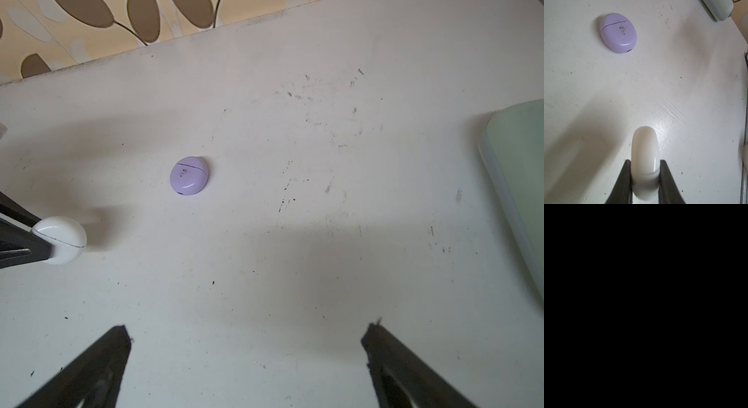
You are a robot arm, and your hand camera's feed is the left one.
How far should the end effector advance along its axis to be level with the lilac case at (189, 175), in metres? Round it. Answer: 0.21 metres
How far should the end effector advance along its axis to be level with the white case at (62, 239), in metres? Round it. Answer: 0.14 metres
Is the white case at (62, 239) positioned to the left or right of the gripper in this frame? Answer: Left
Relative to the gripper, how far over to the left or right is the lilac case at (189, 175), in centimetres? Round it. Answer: Left: 7 centimetres
